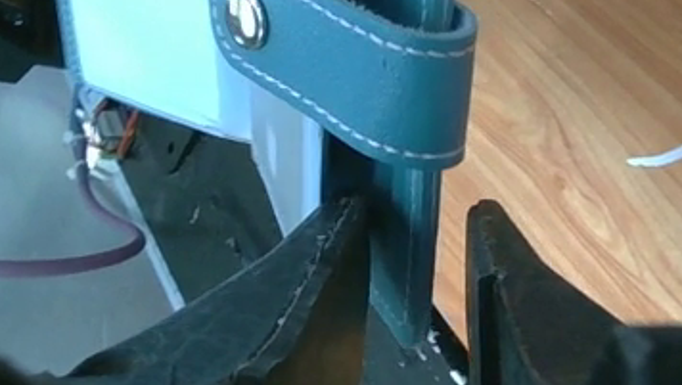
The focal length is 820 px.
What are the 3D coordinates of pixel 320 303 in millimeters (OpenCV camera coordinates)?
(-2, 13, 102)

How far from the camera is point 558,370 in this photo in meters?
0.070

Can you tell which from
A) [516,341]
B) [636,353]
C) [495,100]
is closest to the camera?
[636,353]

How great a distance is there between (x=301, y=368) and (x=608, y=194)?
0.206 metres

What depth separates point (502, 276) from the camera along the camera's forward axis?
3.93 inches

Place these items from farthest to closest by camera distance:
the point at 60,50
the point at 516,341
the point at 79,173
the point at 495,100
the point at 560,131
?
the point at 79,173 > the point at 60,50 > the point at 495,100 > the point at 560,131 > the point at 516,341

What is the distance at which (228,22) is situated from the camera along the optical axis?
131 mm

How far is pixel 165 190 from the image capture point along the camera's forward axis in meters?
0.483

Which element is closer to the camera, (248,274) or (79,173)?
(248,274)

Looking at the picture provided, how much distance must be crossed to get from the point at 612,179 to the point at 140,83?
6.10 inches

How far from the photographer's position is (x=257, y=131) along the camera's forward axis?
0.174 m

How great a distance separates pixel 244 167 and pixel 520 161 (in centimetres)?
17.0

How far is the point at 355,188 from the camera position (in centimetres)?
13.9

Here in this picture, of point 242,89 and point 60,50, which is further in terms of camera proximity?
point 60,50

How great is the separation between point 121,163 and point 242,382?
473 millimetres

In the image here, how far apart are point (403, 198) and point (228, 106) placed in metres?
0.083

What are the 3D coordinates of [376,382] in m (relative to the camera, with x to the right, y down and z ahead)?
(0.016, 0.079, 0.354)

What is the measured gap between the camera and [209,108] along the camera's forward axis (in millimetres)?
205

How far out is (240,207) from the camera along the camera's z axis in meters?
0.430

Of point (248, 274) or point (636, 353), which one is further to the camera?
point (248, 274)

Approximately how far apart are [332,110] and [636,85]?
17.9 centimetres

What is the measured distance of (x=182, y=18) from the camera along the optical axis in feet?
0.642

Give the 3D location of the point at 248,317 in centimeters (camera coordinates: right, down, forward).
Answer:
(-0.9, 1.3, 9.1)
